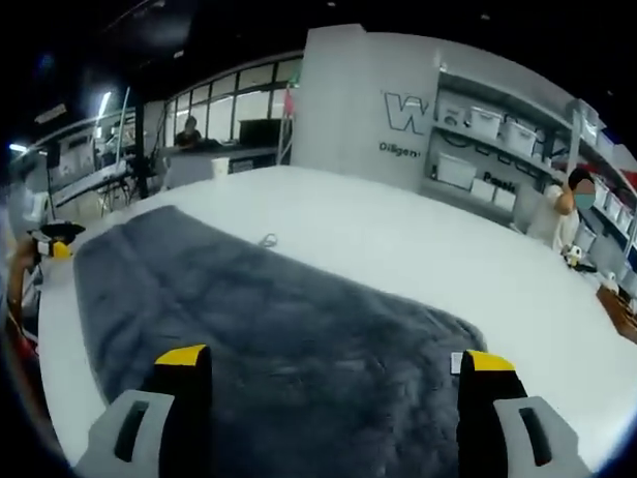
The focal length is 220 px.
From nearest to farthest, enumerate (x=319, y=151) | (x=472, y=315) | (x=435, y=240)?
1. (x=472, y=315)
2. (x=435, y=240)
3. (x=319, y=151)

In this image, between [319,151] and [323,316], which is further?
[319,151]

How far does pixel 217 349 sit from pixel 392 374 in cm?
16.5

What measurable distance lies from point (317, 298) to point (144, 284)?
24.6 centimetres

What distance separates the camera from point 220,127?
164.09 inches

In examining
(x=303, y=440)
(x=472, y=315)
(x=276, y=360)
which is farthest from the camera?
(x=472, y=315)

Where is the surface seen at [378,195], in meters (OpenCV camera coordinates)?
(0.217, -0.161, 0.762)

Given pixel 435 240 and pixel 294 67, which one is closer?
pixel 435 240

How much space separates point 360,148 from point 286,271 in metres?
2.607

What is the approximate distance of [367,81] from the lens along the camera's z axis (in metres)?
2.155

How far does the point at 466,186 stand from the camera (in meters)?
1.781

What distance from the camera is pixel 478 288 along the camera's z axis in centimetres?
30.2

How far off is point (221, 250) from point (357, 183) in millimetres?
700

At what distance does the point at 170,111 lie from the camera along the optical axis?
15.982ft

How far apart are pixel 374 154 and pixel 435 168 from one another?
81.0 centimetres

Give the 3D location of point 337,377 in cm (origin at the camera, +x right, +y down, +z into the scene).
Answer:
(1.6, 11.9, 16.2)

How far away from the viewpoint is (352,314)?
23.3 centimetres

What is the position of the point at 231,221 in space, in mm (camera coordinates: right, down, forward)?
(-186, -38, 441)

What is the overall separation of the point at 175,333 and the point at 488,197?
2.401m

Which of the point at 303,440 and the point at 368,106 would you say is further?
the point at 368,106

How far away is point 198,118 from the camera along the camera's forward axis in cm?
442.0

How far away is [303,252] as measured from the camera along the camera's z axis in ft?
1.168

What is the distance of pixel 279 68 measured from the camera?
305.9 cm
